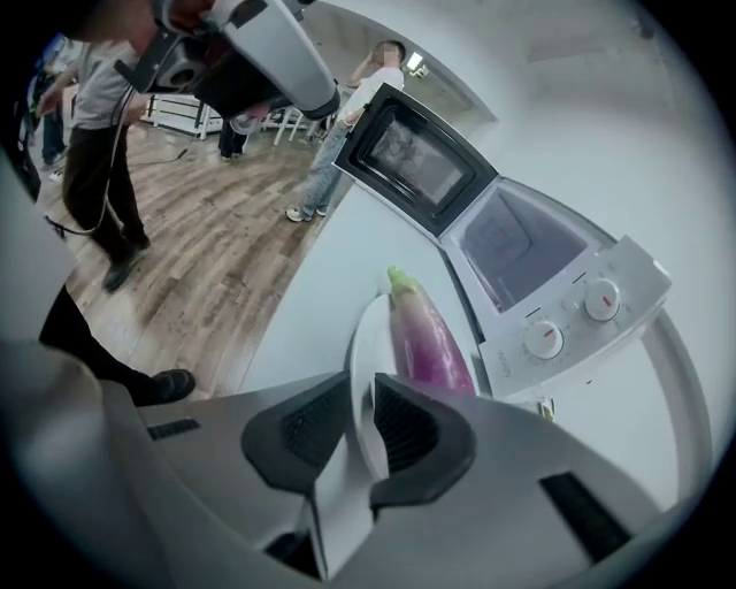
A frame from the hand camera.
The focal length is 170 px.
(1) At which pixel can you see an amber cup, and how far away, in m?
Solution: Not found
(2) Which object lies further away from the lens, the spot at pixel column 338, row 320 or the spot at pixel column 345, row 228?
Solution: spot at pixel column 345, row 228
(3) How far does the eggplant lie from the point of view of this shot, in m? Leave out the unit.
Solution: 0.122
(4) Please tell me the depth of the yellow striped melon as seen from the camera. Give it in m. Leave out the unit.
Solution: Yellow striped melon not visible
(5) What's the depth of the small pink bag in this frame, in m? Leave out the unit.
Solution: Not visible
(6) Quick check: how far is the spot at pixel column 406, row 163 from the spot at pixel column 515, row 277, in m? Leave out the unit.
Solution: 0.473
